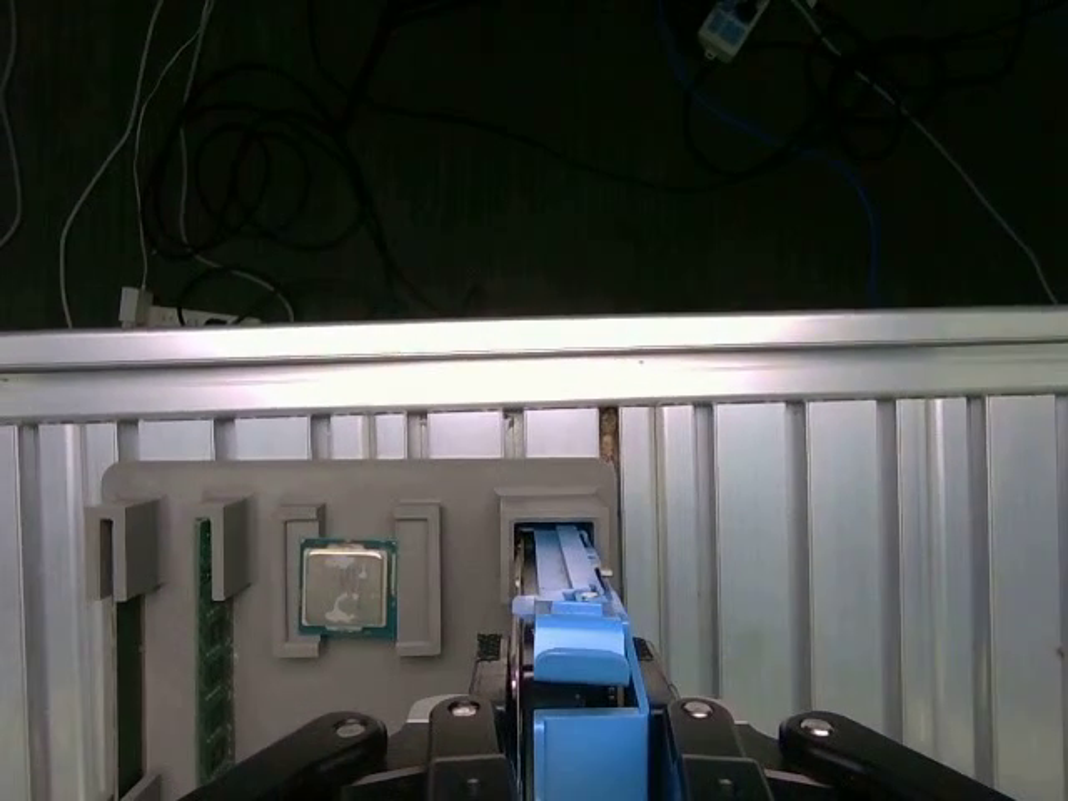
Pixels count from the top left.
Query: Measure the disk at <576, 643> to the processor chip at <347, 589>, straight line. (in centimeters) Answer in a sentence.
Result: The processor chip at <347, 589> lies at a distance from the disk at <576, 643> of about 15.2 cm.
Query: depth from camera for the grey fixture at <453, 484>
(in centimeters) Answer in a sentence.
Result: The grey fixture at <453, 484> lies at roughly 26.8 cm from the camera.
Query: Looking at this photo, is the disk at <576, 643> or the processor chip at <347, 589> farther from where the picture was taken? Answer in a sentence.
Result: Looking at the disk at <576, 643> and the processor chip at <347, 589>, the one further back is the processor chip.
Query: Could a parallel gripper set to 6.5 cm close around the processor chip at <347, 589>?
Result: Yes
